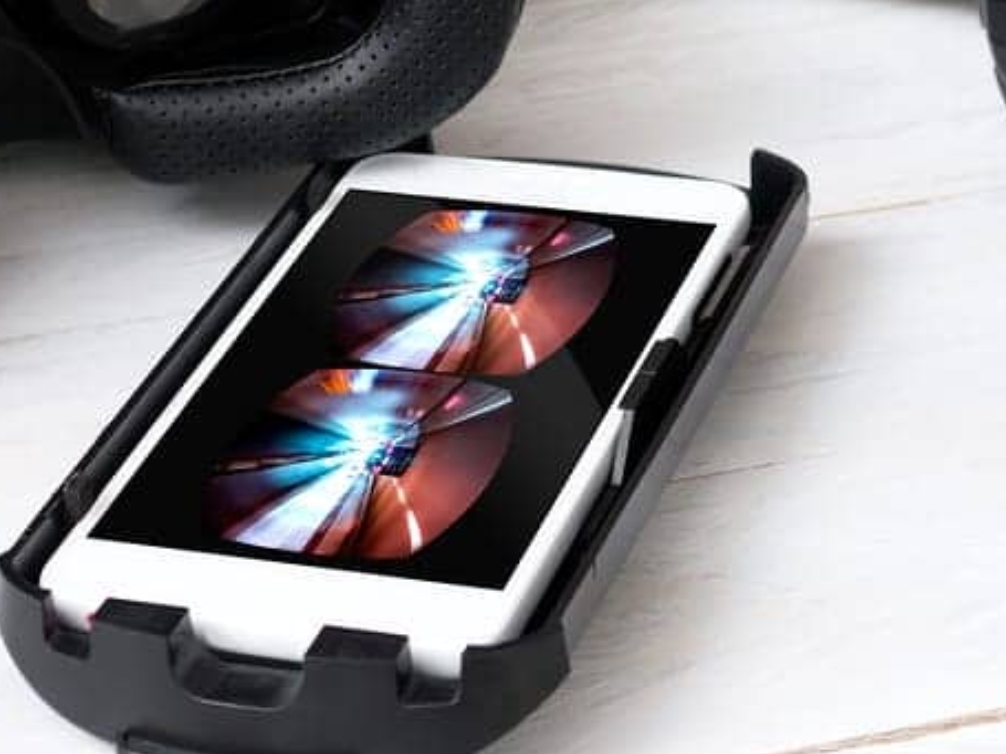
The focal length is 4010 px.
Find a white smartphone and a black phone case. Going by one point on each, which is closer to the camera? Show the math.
White smartphone: pixel (407, 407), depth ≈ 71.4 cm
Black phone case: pixel (352, 671), depth ≈ 64.9 cm
Comparison: 64.9 < 71.4
Closer to the camera: black phone case
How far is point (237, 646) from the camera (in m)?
0.668
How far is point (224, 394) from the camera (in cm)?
72.1
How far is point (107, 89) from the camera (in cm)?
79.5
